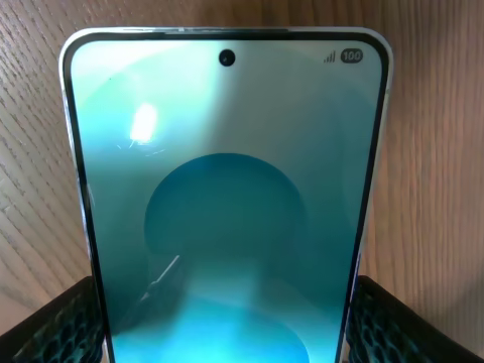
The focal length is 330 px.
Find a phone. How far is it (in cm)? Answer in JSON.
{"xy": [224, 119], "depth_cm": 7.3}
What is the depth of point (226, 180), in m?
0.078
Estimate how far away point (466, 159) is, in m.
0.252
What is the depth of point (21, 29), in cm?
14.4
